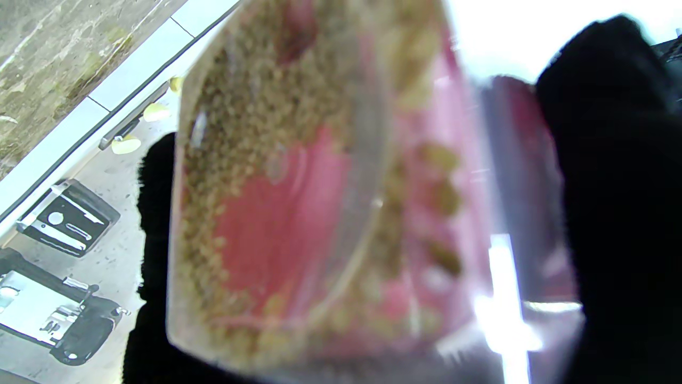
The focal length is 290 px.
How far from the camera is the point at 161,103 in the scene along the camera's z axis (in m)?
0.58

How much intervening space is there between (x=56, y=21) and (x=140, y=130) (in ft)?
1.07

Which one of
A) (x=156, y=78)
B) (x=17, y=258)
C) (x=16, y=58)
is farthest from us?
(x=156, y=78)

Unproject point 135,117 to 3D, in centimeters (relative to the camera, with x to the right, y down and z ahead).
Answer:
(-37.7, -14.2, 55.8)

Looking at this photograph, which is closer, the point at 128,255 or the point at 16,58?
the point at 16,58

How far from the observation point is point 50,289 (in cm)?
47.9

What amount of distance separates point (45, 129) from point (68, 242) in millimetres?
207

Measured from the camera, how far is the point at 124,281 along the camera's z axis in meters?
0.53

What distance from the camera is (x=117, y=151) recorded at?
539 mm

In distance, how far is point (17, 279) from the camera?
460mm

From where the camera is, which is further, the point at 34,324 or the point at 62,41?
the point at 34,324

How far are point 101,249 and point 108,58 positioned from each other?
0.33 m

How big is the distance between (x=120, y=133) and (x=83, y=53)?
23.5 cm

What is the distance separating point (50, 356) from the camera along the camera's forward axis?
47.7cm

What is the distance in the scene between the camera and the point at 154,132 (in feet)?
1.88

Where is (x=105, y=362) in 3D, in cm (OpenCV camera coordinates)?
(-40.2, 30.5, 51.0)

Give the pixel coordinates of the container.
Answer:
(319, 213)

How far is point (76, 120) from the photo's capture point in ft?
1.68
